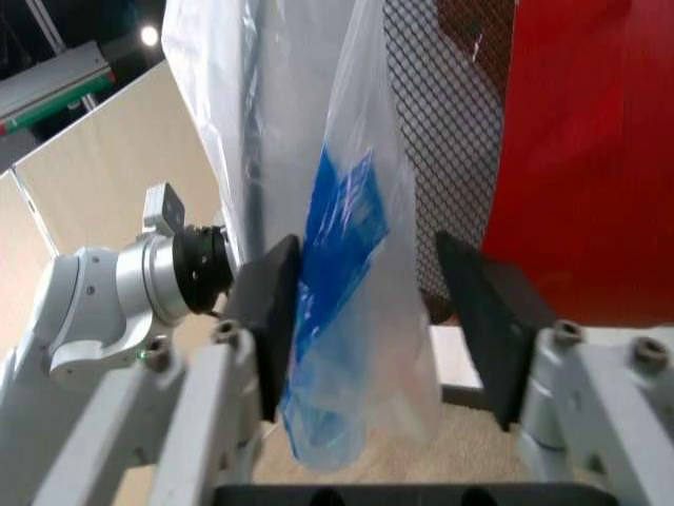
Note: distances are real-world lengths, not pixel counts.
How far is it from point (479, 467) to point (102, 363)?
0.72 metres

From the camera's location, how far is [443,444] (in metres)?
0.87

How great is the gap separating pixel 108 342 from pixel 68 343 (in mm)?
37

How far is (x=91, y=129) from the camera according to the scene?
2.16 meters

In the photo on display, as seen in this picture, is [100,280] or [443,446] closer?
[100,280]

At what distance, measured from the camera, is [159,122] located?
2297 millimetres

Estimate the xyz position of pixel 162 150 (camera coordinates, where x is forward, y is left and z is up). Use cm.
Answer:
(228.0, 115.0, 52.6)

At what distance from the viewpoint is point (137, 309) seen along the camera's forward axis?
12.53 inches

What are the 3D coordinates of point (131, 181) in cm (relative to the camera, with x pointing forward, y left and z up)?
(221.3, 132.4, 35.7)

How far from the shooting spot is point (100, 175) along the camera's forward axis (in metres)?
2.15

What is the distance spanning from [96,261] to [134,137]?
2.25 metres

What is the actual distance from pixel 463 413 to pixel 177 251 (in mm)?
830

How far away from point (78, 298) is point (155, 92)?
2369 mm

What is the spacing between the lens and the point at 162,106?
2314mm

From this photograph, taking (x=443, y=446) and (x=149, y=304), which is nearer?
(x=149, y=304)

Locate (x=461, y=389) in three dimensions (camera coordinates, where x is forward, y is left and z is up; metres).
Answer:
(0.913, -0.343, -0.270)

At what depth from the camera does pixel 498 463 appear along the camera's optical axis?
69.8 centimetres

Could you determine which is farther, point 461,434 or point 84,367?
point 461,434

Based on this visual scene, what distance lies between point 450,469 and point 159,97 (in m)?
2.42

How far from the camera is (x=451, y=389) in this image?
0.96 m

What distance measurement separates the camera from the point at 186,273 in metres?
0.32
